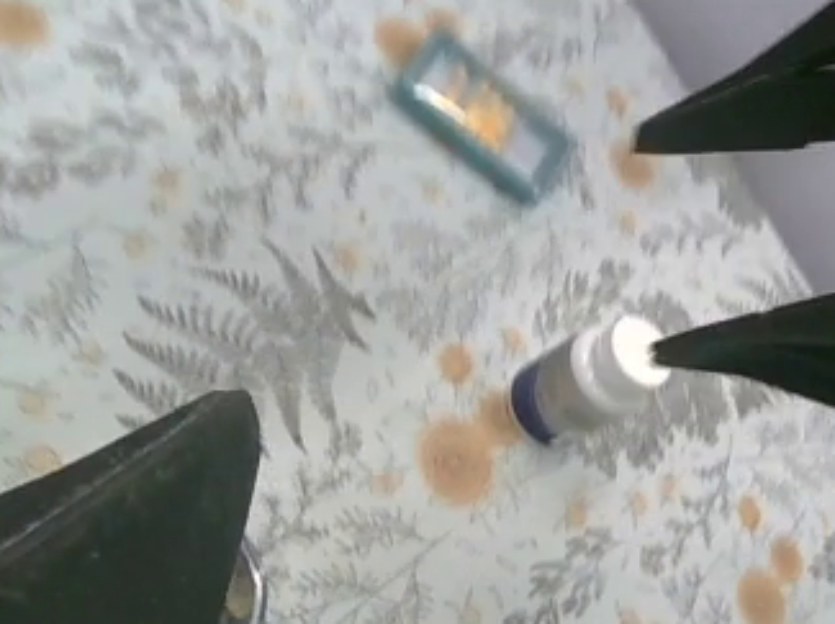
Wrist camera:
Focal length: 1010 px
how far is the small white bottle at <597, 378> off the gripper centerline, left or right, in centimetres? It's 2.0 centimeters to the right.
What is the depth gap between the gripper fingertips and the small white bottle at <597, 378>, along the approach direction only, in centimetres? Close to 21.0 centimeters.
